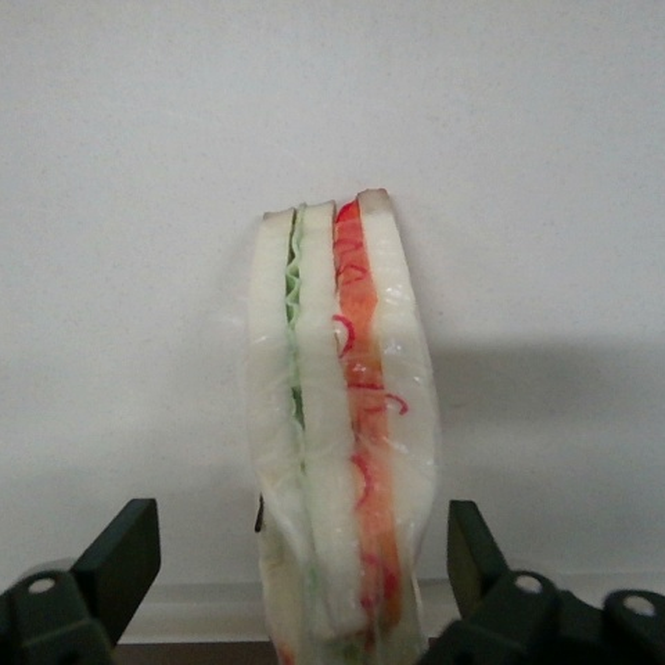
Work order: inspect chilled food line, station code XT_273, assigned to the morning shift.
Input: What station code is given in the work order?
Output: The station code is XT_273.
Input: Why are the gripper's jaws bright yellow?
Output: The gripper's jaws aren't yellow; they are black.
Input: Give the horizontal offset in the image from the fingertips to the sandwich seen at column 337, row 416.
Output: Close to 9 millimeters to the right.
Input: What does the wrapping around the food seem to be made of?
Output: It seems to be made of thin, clear plastic film.
Input: Tell me whether the hand should shift up or down, as the wrist camera sees it, to point at the sandwich seen at column 337, row 416.
Output: Direction: up.
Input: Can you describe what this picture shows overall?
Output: A wrapped sandwich stands upright in front of a plain, pale surface, with its layered filling facing the camera. Two black gripper jaws reach in from the lower left and lower right. A soft shadow falls across the background on the right.
